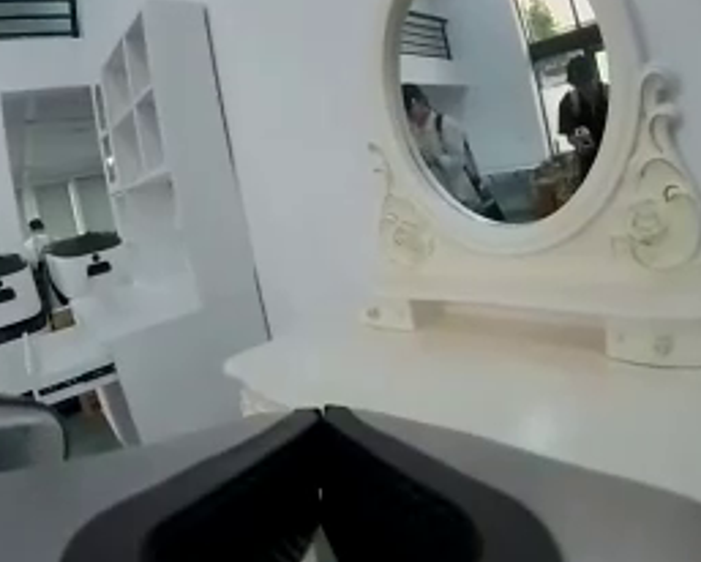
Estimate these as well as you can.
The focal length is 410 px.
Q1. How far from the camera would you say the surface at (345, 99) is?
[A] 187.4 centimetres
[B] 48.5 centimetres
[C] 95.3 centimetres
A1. [C]

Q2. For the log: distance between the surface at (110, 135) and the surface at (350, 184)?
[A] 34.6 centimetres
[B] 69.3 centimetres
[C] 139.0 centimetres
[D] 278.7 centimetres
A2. [C]

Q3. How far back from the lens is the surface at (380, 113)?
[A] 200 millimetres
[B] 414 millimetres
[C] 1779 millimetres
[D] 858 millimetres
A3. [D]

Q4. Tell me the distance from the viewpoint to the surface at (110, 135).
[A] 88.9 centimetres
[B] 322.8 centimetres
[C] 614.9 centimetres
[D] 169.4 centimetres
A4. [D]

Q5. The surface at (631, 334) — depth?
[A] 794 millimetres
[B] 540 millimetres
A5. [B]

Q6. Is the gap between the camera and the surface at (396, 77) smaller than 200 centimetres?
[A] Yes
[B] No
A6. [A]

